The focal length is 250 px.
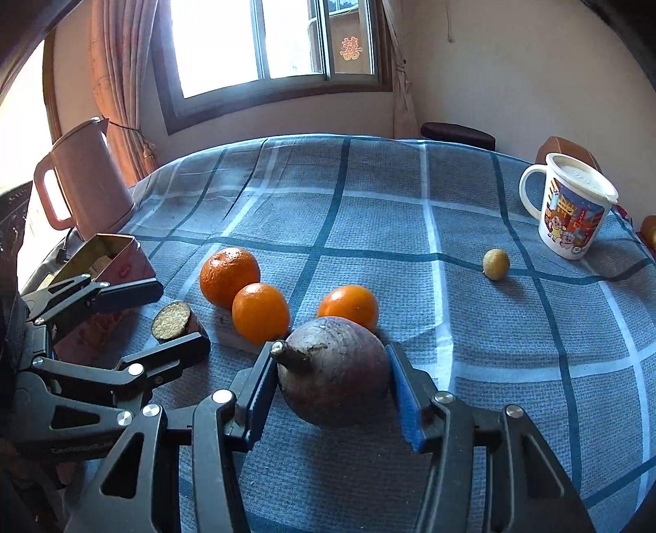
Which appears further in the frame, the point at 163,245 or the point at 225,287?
the point at 163,245

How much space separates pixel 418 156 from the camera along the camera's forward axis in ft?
0.92

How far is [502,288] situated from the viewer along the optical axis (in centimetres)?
17.2

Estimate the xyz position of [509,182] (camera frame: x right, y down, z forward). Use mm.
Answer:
(231, -130, 247)

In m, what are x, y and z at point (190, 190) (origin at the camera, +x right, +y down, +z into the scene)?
(-0.225, -0.147, 0.340)

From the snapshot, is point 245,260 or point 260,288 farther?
point 245,260

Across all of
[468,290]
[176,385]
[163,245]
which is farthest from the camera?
[163,245]

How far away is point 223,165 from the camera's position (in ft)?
1.12

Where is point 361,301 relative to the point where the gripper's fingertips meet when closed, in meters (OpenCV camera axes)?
(0.016, -0.026, 0.009)

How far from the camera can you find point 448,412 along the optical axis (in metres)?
0.06

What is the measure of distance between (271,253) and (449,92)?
7.908 feet

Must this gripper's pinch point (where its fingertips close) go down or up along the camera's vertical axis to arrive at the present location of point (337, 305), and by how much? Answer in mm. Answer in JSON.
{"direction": "up", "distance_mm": 24}

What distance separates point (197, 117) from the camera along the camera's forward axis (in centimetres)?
88.1

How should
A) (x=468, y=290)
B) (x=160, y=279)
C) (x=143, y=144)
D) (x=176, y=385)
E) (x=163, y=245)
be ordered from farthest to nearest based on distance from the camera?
(x=143, y=144) > (x=163, y=245) > (x=160, y=279) > (x=468, y=290) > (x=176, y=385)

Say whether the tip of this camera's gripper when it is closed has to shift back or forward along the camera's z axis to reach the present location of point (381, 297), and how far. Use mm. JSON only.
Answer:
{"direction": "forward", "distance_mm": 48}

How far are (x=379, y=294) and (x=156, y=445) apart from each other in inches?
6.34

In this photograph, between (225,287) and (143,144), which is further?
(143,144)

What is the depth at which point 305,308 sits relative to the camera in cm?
17.6

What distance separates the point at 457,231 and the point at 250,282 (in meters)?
0.20

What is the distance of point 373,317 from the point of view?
13.9 cm

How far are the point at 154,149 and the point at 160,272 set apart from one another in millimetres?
921

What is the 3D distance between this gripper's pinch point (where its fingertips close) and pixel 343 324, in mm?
30

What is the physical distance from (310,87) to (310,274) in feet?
5.22

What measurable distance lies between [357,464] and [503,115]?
7.994 feet

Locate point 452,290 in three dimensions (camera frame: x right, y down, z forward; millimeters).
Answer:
(90, 6, 171)

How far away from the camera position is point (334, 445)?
108 mm

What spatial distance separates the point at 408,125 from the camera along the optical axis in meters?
1.85
